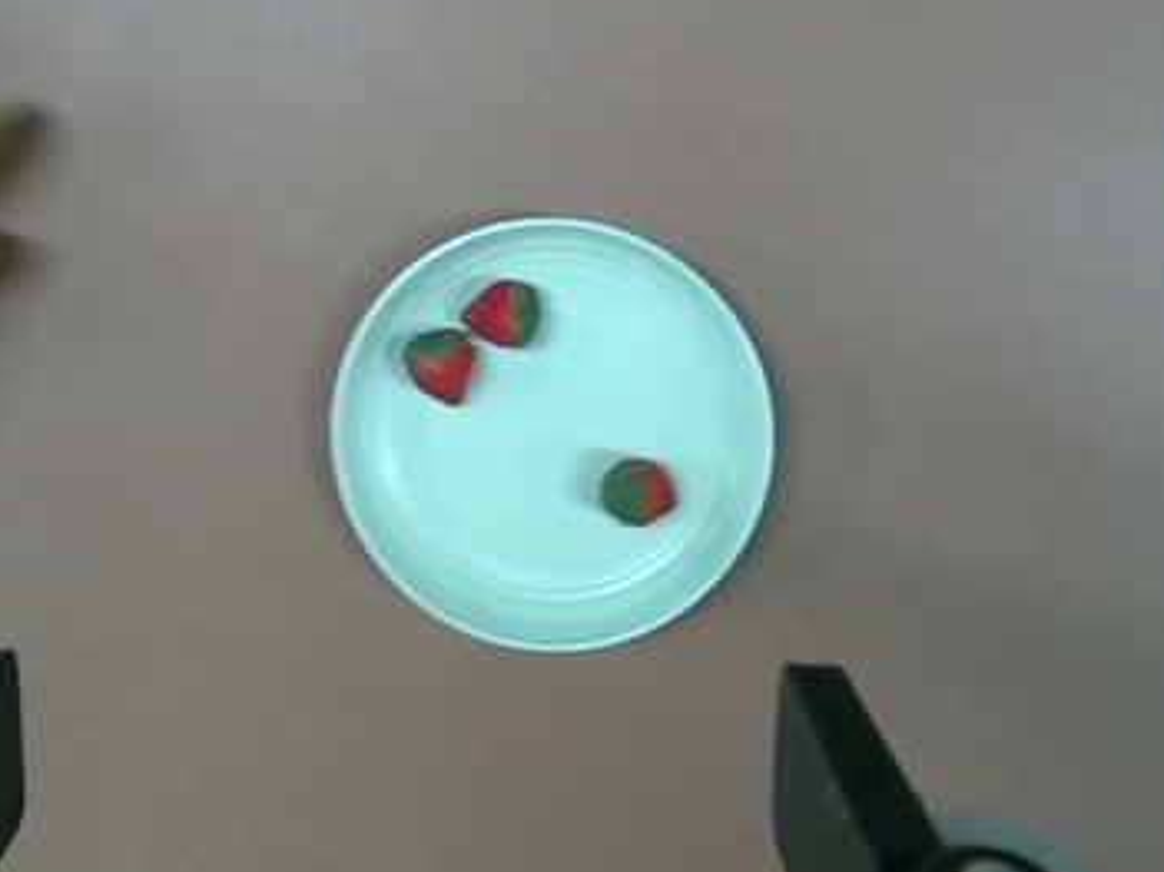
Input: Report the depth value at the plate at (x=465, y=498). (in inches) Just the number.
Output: 23.8
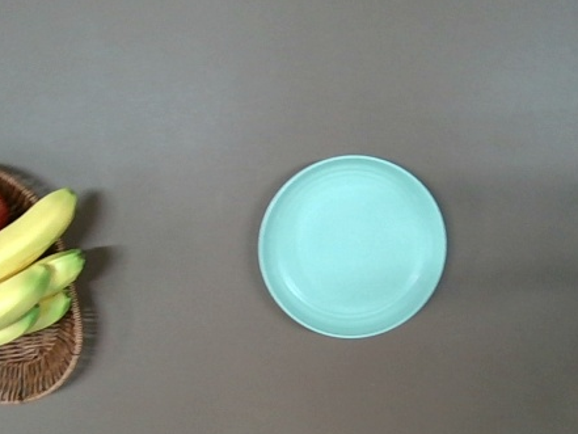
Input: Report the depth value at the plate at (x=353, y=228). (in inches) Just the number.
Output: 22.0
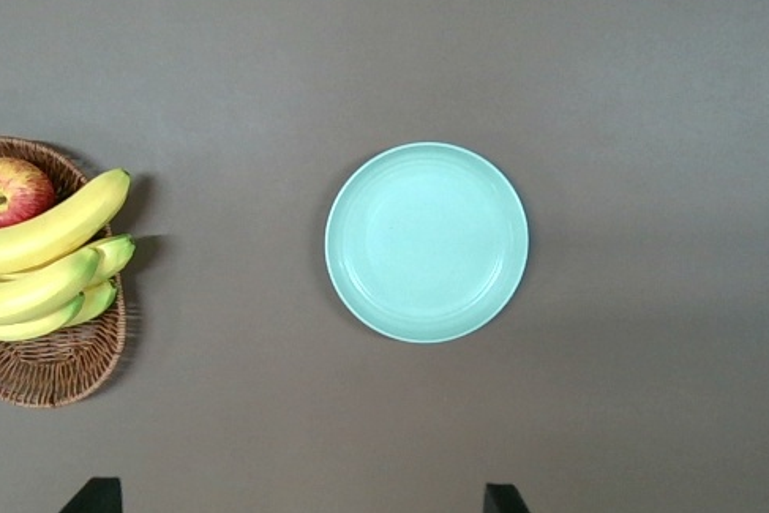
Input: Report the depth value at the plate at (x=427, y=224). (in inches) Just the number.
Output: 24.3
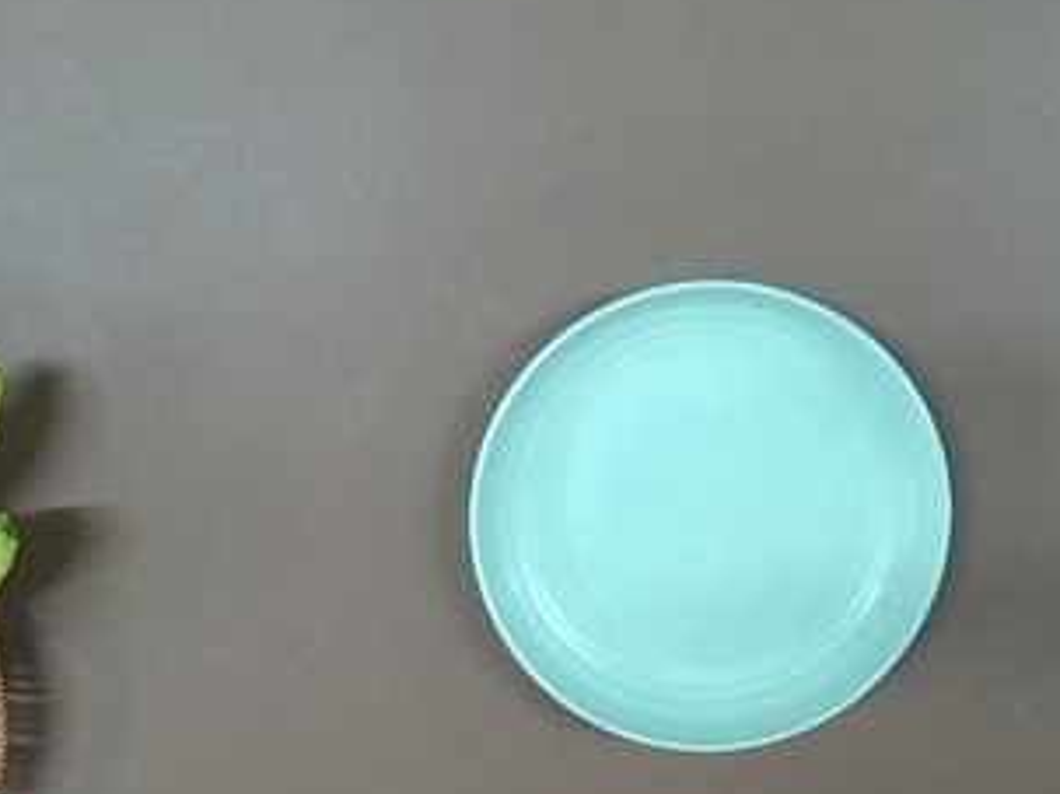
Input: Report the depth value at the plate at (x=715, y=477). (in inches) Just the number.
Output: 22.8
